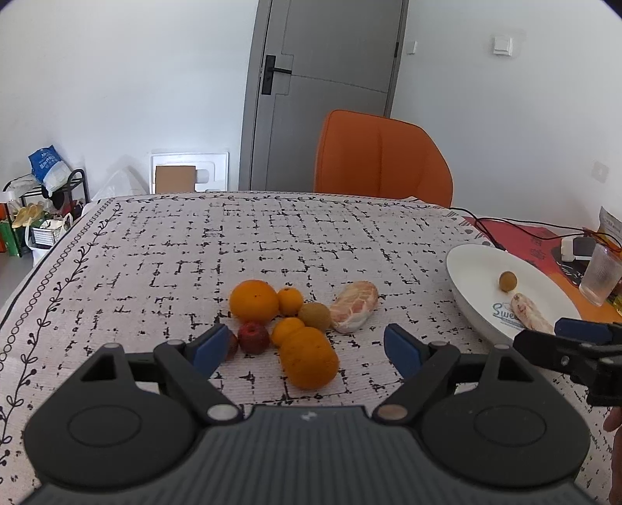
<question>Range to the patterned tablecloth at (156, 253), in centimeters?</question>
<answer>29.3</answer>
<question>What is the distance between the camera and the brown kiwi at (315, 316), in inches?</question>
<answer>9.0</answer>
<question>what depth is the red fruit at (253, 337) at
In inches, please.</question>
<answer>7.9</answer>
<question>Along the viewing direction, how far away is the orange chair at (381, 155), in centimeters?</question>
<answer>80.1</answer>
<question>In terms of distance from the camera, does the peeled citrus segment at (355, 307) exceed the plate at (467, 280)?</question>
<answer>no</answer>
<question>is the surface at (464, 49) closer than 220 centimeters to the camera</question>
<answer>yes</answer>
